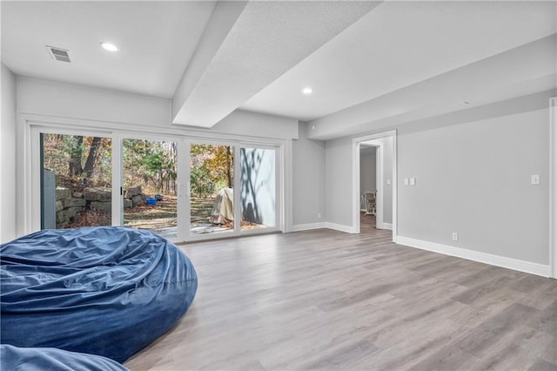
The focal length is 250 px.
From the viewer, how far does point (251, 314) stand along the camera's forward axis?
7.39ft

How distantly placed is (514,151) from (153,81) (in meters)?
5.21

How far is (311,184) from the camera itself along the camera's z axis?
6.49m

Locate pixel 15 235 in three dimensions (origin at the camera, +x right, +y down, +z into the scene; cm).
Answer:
(-373, 71, 355)

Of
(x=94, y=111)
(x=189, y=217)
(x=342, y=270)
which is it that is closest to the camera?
(x=342, y=270)

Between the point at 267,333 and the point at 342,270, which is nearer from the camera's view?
the point at 267,333

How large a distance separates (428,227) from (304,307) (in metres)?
3.18

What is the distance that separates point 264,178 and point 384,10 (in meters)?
4.29

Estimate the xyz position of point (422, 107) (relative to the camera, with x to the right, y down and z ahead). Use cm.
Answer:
(221, -119, 384)

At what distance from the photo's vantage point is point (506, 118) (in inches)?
136

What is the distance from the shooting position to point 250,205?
5.88m

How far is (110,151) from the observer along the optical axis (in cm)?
430

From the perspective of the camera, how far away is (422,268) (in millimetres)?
3420

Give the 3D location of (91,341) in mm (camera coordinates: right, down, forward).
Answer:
(-1151, 963, 1546)

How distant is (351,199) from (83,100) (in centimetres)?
551

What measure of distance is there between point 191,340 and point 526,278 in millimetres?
3859

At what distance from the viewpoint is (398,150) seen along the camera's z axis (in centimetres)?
489

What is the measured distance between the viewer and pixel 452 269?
3.38 metres

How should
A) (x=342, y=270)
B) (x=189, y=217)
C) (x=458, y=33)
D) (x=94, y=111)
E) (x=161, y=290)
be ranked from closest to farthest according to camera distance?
(x=161, y=290), (x=458, y=33), (x=342, y=270), (x=94, y=111), (x=189, y=217)

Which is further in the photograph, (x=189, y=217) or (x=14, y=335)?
(x=189, y=217)

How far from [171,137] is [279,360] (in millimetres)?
4292

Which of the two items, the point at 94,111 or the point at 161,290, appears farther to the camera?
the point at 94,111

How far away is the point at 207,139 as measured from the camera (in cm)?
518
